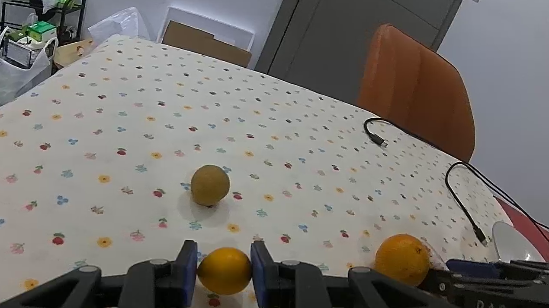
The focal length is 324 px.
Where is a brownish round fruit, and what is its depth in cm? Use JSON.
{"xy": [210, 185], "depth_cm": 20.1}
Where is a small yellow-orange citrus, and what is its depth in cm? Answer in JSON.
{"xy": [225, 271], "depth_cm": 13.0}
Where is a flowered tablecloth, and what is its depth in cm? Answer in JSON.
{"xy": [78, 152], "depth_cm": 20.8}
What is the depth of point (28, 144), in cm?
19.6
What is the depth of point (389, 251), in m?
0.197
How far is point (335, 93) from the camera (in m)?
1.636
